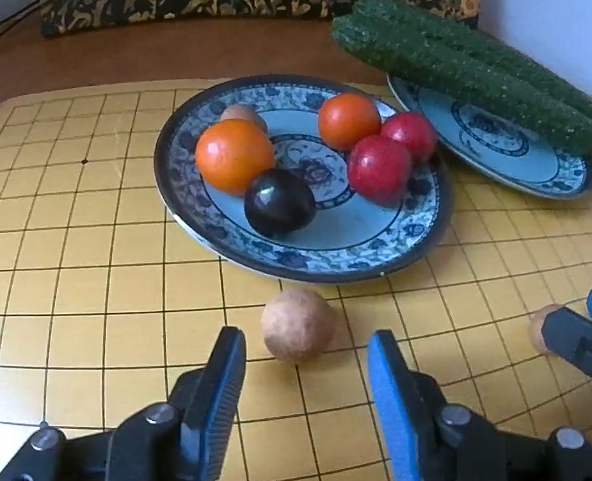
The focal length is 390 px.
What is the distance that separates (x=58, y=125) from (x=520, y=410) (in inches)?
11.28

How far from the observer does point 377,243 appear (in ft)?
0.56

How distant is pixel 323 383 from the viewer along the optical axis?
0.14 metres

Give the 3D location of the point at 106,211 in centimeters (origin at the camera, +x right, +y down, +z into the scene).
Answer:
(-8.8, -1.3, 16.7)

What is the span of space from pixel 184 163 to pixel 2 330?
11.4cm

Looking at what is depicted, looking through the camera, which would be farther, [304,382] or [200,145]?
[200,145]

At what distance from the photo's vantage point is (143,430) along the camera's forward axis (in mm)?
71

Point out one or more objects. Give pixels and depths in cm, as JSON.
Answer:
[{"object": "blue-patterned plate", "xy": [384, 258], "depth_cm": 16.2}, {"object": "yellow grid board", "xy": [65, 249], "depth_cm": 15.1}, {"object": "small round brown fruit", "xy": [299, 325], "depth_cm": 12.5}]

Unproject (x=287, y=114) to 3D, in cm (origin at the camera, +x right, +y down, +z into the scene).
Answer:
(-0.5, -7.4, 22.4)

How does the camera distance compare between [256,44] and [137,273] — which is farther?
[256,44]

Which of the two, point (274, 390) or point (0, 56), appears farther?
point (0, 56)

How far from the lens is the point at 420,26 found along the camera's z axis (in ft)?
0.84

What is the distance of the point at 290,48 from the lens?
11.89 inches

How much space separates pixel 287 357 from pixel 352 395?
30 mm

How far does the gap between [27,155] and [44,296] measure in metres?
0.10

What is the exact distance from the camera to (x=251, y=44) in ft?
0.98

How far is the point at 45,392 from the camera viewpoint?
4.47 inches

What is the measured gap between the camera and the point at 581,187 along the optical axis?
8.52 inches
